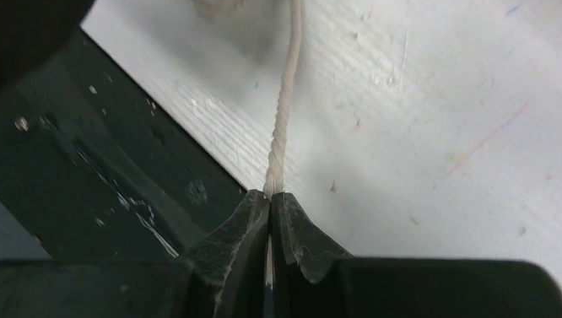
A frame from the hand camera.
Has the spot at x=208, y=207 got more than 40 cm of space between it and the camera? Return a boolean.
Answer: False
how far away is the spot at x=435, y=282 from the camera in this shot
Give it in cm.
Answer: About 3.3 cm.
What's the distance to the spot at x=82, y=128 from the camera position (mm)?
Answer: About 244 mm.
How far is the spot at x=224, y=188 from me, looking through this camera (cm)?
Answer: About 23.1 cm.
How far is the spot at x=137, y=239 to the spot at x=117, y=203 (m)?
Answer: About 0.027 m.
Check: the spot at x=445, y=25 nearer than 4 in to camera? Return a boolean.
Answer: False
